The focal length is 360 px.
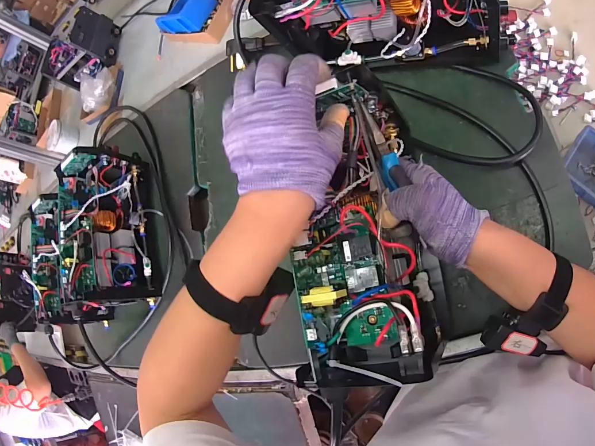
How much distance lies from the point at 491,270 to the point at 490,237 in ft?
0.111

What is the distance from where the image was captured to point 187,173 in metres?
0.695

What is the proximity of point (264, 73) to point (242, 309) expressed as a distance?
0.619 ft

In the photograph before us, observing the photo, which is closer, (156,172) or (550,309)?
(550,309)

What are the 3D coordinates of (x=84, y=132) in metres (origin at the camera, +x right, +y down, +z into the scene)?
(-0.764, -0.283, 1.053)

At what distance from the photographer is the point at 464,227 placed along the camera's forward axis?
268 mm

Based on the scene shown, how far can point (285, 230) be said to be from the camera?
270mm

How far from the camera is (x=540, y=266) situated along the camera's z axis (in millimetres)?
260

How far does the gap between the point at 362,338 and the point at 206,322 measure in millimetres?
150

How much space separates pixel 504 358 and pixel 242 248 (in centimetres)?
32.0

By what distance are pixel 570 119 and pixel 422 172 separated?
36.5cm

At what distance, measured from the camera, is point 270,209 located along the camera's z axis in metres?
0.265

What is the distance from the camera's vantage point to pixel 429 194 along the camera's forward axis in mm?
274

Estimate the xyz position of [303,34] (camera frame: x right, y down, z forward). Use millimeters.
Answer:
(0, -271, 461)

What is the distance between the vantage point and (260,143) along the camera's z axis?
25.5cm

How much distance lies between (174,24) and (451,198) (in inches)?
28.12

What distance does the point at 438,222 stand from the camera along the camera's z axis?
0.271 meters

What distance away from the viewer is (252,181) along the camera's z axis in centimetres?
26.7

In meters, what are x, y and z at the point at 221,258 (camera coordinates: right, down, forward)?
(-0.061, 0.029, 0.277)
